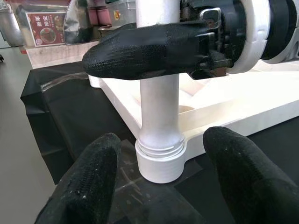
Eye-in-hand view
<question>How far is point (10, 11) from where the picture was taken? Report lengths in cm. Round it.</question>
<answer>about 107 centimetres</answer>
<question>Need to know how much deeper the corner socket @ (161, 163) is than point (265, 26). Report lengths in cm. Round it.</question>
<answer>about 9 centimetres</answer>
<question>Please report the distance between the lens and point (261, 121). Report lengths in cm. Round it.</question>
<answer>about 25 centimetres</answer>
